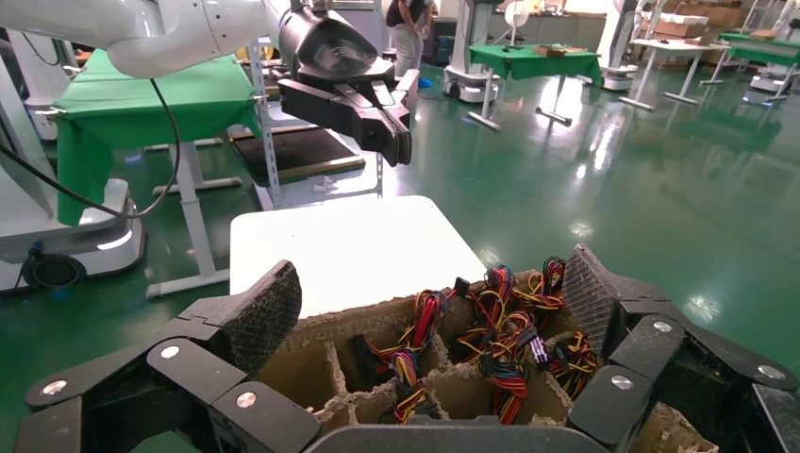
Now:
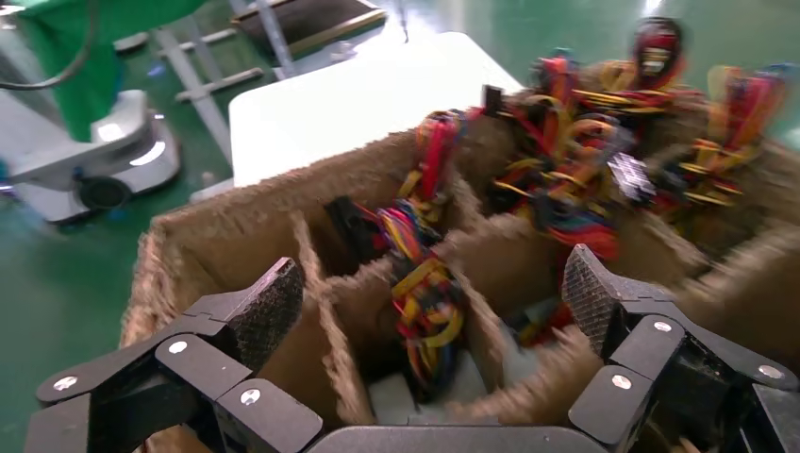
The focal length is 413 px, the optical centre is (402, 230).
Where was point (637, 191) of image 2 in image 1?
[542, 359]
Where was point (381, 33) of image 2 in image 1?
[360, 176]
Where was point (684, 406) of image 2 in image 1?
on the gripper
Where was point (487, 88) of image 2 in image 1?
[457, 279]
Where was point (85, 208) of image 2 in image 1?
[26, 283]
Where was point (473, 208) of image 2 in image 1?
[444, 355]
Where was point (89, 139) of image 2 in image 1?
[76, 222]
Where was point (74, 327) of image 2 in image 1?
out of view
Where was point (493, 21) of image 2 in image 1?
[451, 178]
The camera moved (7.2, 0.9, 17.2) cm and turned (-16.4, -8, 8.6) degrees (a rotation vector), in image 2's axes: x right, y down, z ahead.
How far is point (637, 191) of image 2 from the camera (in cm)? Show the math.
In image 1: (542, 359)
Lens distortion: small
With the camera's turn undone = (542, 359) rotated by (16.4, 8, -8.6) degrees = (612, 214)
Disparity in x = 612 - 637 = -25 px
Pixels from centre = 612 - 402 = 210 px
Depth = (focal length * move right - pixels from centre * move ahead) / disparity = (413 * 7.2 - 210 * 17.2) / (-25) = (2973.6 - 3612) / (-25) = -638.4 / (-25) = 25.5 cm
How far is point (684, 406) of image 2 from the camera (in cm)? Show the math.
In image 1: it moves with the camera, so can't triangulate
Depth: about 9.4 cm
